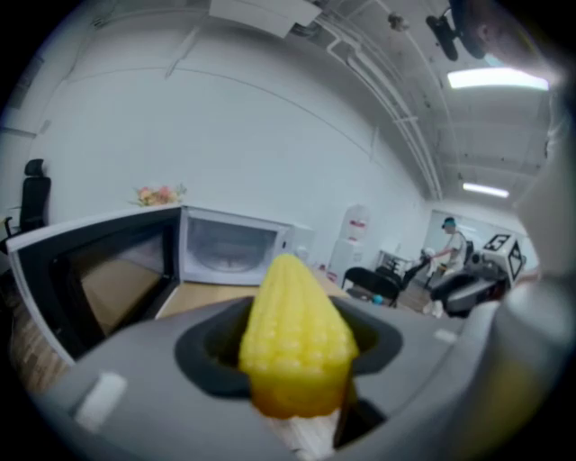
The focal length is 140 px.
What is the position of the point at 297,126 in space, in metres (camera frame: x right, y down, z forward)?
(0.081, -1.030, 1.149)

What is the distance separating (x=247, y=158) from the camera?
1.020 meters

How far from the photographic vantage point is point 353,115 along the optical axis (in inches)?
56.62

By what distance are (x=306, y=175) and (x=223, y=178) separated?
784 millimetres

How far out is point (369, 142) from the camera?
5.473ft

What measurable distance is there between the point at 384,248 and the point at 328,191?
2.023 meters

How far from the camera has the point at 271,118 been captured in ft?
3.350

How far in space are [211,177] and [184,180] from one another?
0.202m

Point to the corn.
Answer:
(296, 332)

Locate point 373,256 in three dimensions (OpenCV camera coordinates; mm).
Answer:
(1615, 489, 2326)

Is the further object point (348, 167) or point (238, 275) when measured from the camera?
point (348, 167)

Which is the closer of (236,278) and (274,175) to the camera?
(236,278)

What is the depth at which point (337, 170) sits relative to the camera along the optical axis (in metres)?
1.479

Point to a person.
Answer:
(450, 243)

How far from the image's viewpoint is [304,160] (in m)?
1.267

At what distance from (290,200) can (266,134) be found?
641 mm

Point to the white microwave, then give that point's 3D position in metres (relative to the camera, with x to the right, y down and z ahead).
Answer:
(229, 248), at (-0.286, 0.083, 0.612)

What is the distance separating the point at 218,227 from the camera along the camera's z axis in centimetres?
59.3

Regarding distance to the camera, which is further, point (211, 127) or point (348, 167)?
point (348, 167)

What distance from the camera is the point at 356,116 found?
1.467 meters
